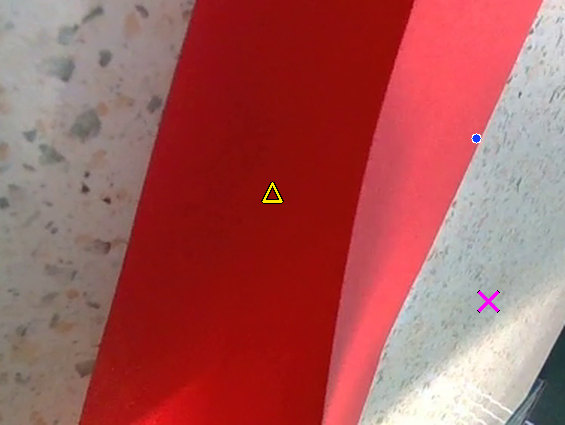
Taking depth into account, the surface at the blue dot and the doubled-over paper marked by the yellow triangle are one hundred millimetres apart.
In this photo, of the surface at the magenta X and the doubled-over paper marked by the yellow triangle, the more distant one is the surface at the magenta X.
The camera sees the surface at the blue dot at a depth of one hundred fifty-seven millimetres.
